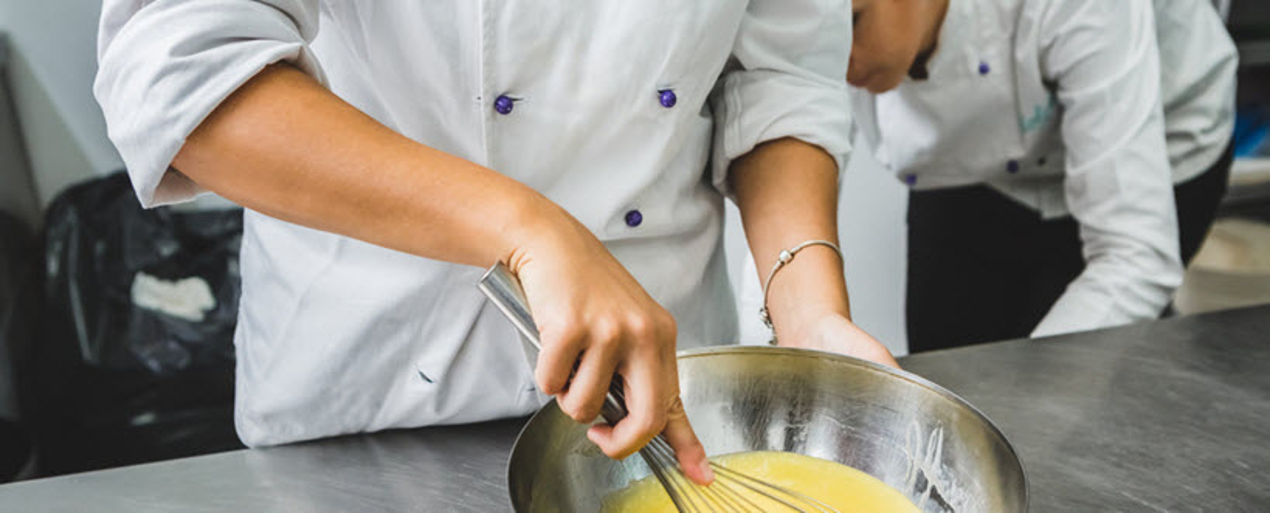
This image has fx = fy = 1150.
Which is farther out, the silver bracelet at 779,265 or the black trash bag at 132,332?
The black trash bag.
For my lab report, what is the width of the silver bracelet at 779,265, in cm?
6.3 centimetres.
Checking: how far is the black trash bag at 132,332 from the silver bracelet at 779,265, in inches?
37.1 inches.
